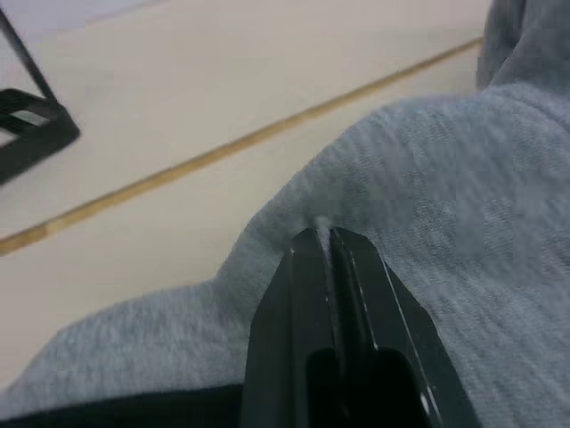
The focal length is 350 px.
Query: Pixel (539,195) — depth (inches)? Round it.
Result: Around 4 inches.
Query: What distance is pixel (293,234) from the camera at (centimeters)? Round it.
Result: I'd estimate 10 centimeters.
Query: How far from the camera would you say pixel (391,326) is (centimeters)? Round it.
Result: Around 6 centimeters.
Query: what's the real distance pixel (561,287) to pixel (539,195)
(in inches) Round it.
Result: Just about 1 inch.
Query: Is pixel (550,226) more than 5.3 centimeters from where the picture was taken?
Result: yes
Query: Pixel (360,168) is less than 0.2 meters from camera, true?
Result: yes
